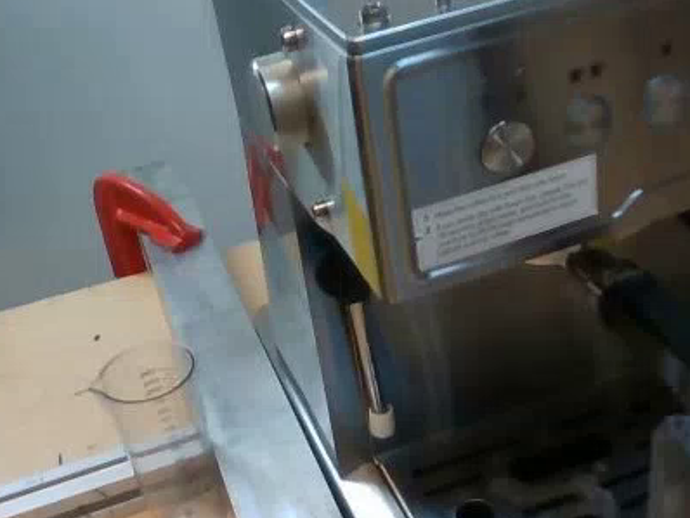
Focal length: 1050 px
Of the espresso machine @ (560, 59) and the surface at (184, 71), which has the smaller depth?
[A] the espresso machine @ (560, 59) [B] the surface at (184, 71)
A
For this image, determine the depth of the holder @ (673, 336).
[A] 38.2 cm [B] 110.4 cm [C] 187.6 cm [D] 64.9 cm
A
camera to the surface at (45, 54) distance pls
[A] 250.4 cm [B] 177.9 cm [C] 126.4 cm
C
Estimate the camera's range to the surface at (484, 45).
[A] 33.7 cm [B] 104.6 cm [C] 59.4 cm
A
